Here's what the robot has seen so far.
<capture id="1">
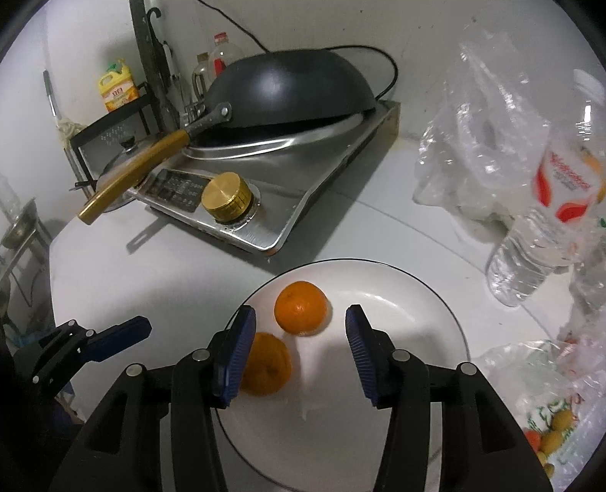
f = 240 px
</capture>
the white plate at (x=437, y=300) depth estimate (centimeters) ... 15.3
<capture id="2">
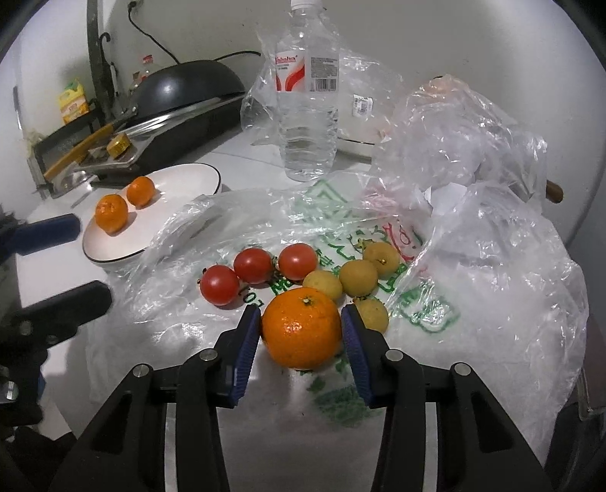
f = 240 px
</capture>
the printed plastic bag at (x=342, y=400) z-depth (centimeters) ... 10.7
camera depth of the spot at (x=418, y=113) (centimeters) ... 15.4
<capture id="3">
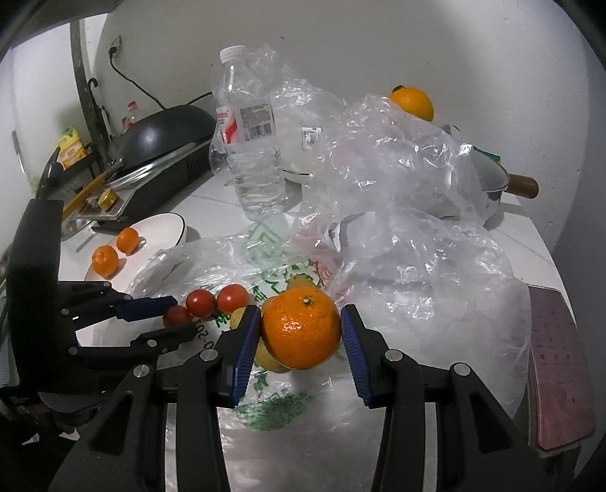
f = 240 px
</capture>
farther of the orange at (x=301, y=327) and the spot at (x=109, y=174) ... spot at (x=109, y=174)
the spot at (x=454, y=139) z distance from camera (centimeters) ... 12.0
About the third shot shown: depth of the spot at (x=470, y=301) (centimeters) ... 11.0
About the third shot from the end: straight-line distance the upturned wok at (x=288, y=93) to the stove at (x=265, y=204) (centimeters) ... 17.1
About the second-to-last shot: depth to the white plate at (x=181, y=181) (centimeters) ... 26.5
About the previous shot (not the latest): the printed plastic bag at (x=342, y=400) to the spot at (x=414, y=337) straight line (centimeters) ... 6.0
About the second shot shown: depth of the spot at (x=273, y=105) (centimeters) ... 26.7
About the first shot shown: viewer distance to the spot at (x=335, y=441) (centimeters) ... 11.6
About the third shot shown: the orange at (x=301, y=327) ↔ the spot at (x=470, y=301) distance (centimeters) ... 9.9
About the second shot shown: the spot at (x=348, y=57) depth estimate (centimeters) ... 24.6
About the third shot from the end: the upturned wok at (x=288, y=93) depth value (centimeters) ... 25.2
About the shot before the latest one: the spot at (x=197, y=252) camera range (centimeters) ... 17.1
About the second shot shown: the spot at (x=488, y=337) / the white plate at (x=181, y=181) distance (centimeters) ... 35.2
